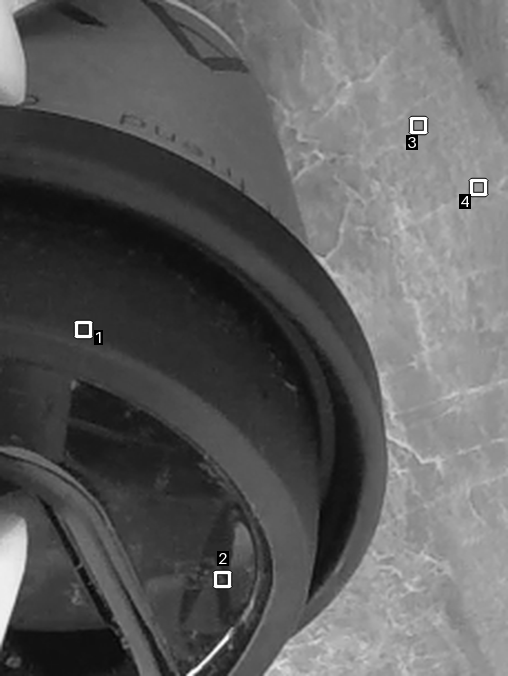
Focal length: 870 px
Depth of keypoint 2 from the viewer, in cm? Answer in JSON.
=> {"estimate_cm": 10.2}
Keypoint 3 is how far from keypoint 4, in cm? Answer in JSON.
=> {"estimate_cm": 2.2}
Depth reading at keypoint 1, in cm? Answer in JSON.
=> {"estimate_cm": 7.9}
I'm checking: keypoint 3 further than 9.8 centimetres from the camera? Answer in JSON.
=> {"estimate": true}
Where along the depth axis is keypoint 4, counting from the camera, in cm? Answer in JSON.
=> {"estimate_cm": 20.1}
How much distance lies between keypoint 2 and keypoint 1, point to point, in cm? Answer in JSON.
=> {"estimate_cm": 3.8}
